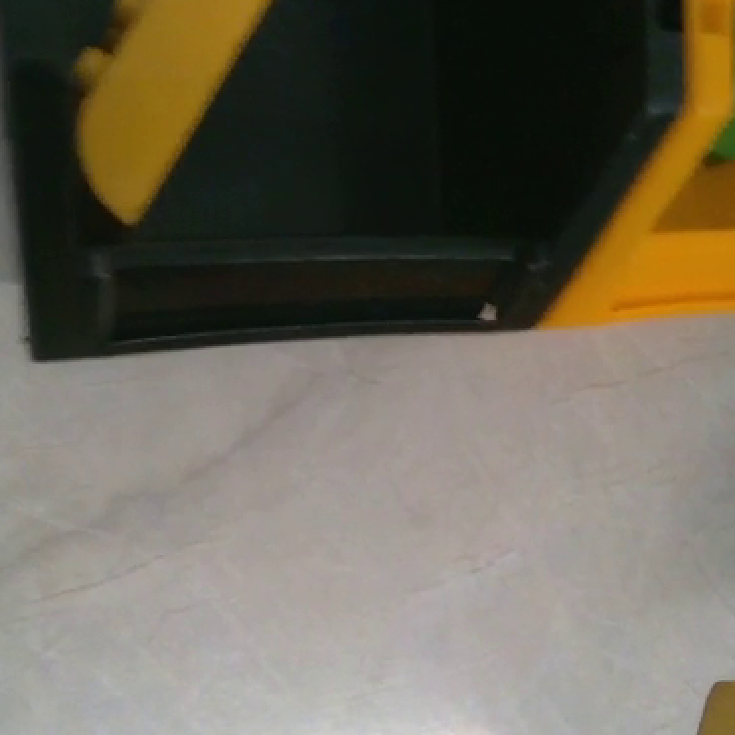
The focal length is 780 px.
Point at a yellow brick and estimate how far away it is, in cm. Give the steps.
Location: (168, 74)
Opposite edges: (111, 38), (214, 100)
Span in pixels = √((214 − 111)² + (100 − 38)²) = 120 px
Actual span ≈ 2.3 cm
Distance from the camera = focal length × actual span / span in pixels = 780 × 2.3 / 120 = 14.9 cm
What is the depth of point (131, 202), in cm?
15.2
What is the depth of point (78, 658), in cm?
19.0
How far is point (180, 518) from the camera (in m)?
0.20
